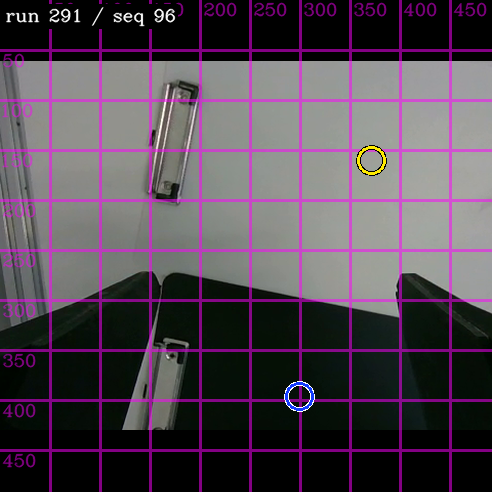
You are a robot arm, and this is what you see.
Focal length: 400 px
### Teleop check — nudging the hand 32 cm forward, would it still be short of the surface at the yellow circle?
No.

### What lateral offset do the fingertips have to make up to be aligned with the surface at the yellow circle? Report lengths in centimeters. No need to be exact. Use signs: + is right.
7

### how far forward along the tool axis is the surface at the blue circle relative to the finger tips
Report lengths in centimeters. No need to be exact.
3

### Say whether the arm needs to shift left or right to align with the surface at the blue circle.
right

